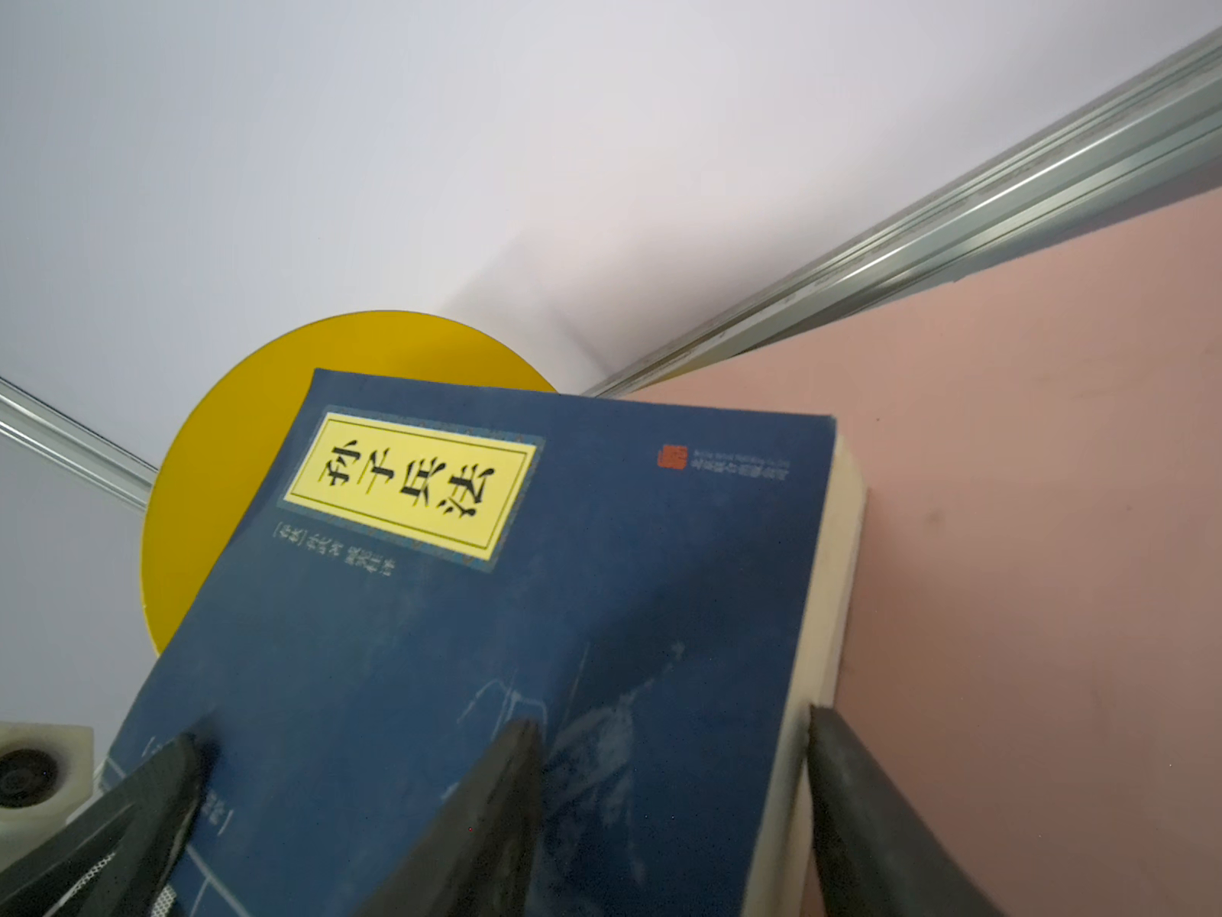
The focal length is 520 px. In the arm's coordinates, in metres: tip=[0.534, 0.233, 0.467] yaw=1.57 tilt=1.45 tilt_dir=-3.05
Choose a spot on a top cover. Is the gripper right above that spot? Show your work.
Top cover: at (499, 635)
Where the gripper would land: (660, 739)
Error right in the picture: about -0.030 m
Error up in the picture: about 0.023 m
Picture right, in the arm's axes = (cos(yaw), sin(yaw)) = (cos(1.57), sin(1.57)) = (0.001, 1.000)
Picture up, in the arm's axes = (-sin(yaw), cos(yaw)) = (-1.000, 0.001)
Move = error right * picture right + error up * picture up = -0.030 * (0.001, 1.000) + 0.023 * (-1.000, 0.001) = (-0.023, -0.030) m
New position = tip + move = (0.534, 0.233) + (-0.023, -0.030) = (0.511, 0.203) m
Length of the move = sqrt((-0.023)^2 + (-0.030)^2) = 0.038 m
Lined up (within 0.02 m)? 0.038 >= 0.02, so no
